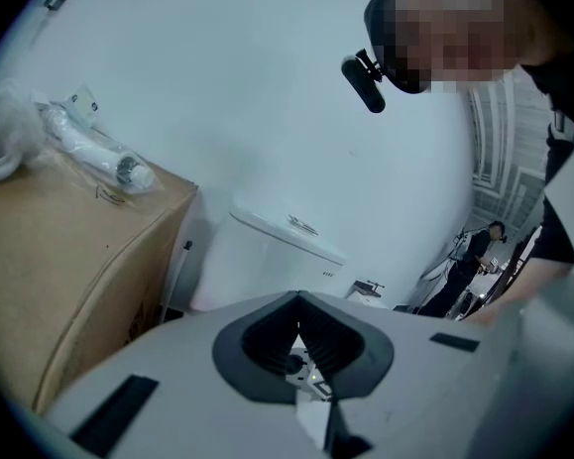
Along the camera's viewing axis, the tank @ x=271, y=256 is 32.5 cm out.
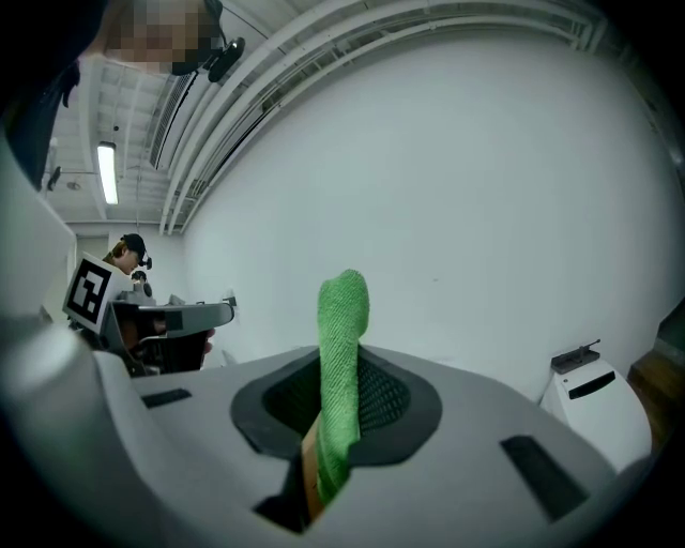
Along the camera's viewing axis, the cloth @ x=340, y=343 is 8.9 cm out.
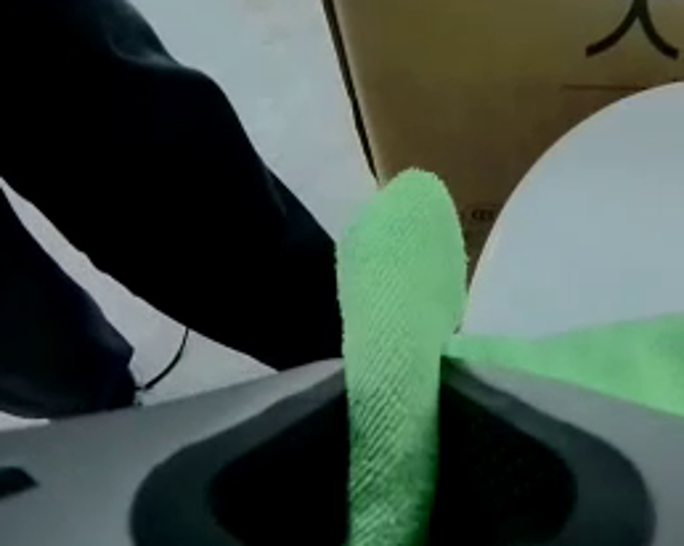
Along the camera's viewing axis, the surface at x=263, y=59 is 125.4 cm out.
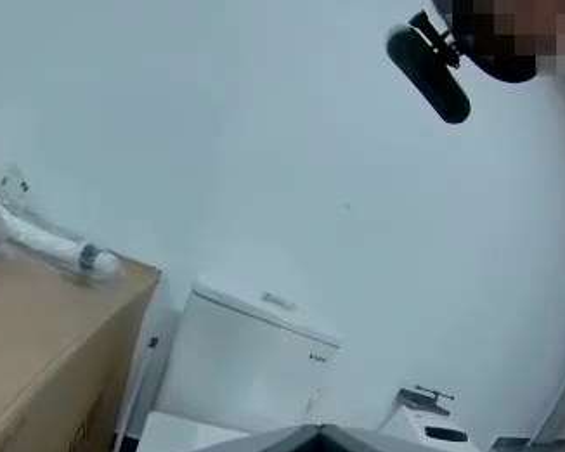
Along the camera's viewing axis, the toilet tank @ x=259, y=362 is 50.2 cm out.
